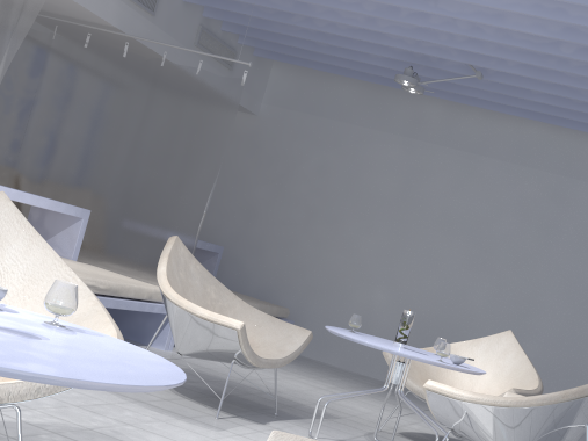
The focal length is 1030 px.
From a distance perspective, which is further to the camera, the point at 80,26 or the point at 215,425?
the point at 80,26

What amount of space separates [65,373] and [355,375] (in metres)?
7.30

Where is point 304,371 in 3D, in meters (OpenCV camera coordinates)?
(0.08, 1.17, 7.90)

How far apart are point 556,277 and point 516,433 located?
182 inches

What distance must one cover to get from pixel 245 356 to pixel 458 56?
3.28m

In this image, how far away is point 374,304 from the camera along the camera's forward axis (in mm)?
9075

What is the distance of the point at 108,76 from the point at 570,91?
3218mm

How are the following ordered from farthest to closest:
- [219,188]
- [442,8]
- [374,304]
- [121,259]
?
1. [219,188]
2. [374,304]
3. [121,259]
4. [442,8]

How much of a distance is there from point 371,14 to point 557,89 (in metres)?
1.53

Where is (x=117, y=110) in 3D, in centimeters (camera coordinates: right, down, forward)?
(-119, -74, 725)

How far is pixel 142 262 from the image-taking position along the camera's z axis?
7.00 m

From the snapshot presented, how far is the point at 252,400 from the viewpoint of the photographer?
562 centimetres

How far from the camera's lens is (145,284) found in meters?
6.55

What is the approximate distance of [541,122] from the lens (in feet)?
28.8

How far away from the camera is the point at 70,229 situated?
7.10 m

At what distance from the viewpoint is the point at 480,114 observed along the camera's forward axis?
899 cm

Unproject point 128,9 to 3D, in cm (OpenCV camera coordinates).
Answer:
(-113, -144, 738)

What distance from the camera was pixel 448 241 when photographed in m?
8.93

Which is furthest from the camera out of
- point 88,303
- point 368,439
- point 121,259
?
point 121,259

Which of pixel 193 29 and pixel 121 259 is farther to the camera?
pixel 193 29

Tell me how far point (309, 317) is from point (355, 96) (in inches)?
80.2

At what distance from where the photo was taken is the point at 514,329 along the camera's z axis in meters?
8.62

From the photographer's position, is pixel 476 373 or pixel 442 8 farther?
pixel 442 8
